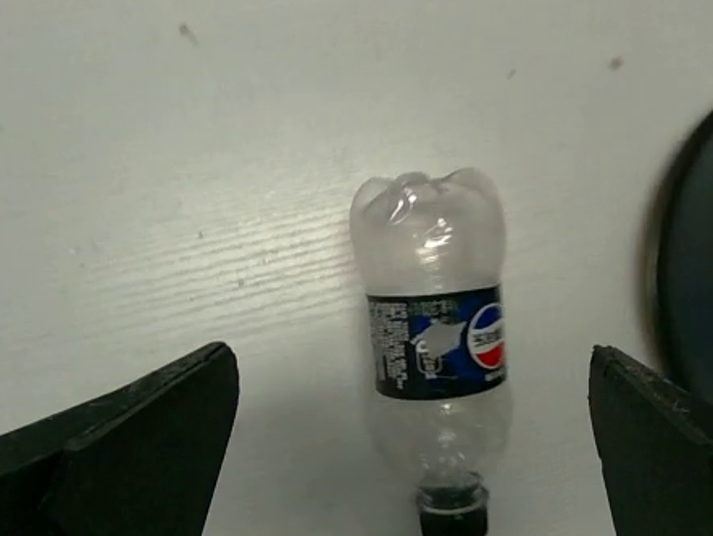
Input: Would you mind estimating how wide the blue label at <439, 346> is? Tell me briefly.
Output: The real width of the blue label at <439, 346> is roughly 0.052 meters.
